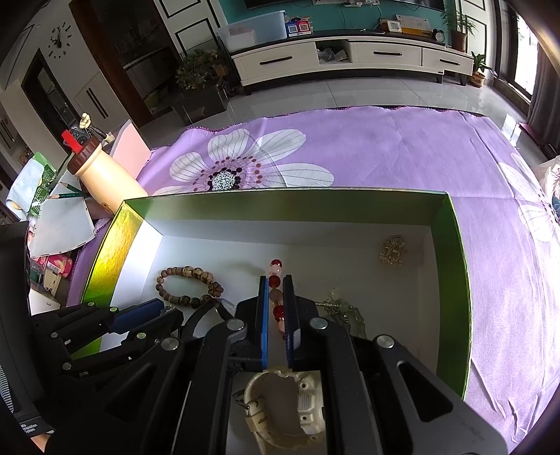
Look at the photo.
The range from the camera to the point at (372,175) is 21.1 cm.
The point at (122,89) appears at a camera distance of 154.1 cm.
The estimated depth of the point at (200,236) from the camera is 21.3 cm.
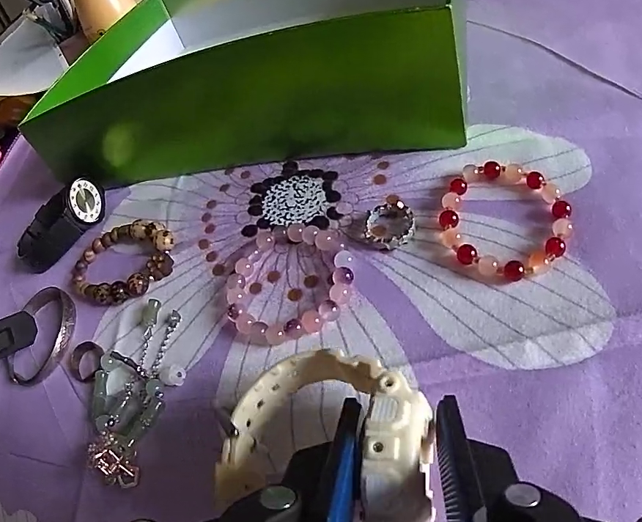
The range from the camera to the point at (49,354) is 20.4 cm.
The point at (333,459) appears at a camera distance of 8.8 cm.
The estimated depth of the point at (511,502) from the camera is 6.5 cm.
